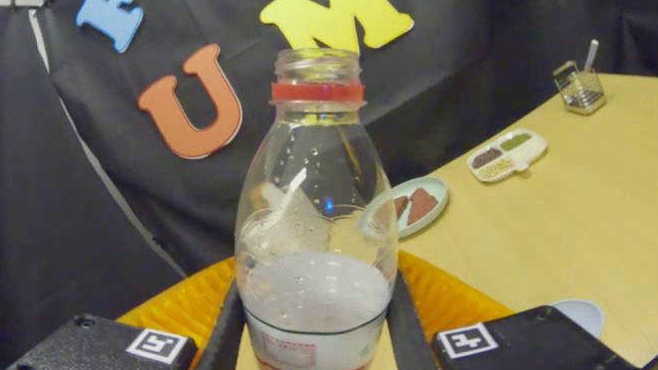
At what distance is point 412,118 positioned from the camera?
811mm

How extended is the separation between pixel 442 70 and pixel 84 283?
120.3cm

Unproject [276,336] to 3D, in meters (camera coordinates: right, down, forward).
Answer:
(-0.017, 0.063, 0.105)

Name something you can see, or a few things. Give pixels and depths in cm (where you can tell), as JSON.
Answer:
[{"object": "orange ribbed coaster", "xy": [453, 302], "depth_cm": 10.3}, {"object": "wooden table", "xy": [644, 216]}, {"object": "white divided dish", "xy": [508, 154], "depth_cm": 60.5}, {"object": "utensil", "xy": [581, 88], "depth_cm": 51.8}, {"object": "clear uncapped bottle", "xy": [317, 236]}]

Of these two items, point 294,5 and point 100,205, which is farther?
point 100,205

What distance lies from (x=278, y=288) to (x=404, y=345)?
0.04 meters

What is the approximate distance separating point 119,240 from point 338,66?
3.480 ft

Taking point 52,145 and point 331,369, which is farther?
point 52,145

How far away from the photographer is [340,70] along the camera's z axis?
0.09 meters

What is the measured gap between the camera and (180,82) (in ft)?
2.77

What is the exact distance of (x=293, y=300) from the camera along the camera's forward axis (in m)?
0.10

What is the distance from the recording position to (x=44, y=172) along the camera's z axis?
0.73 meters

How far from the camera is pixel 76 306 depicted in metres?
0.67

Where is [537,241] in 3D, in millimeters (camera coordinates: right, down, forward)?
(285, 104, 385)

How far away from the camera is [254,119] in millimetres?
854

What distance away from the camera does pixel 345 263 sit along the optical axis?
10.0cm

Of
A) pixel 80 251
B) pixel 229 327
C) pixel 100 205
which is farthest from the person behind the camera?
pixel 100 205

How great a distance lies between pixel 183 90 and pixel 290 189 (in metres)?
0.91
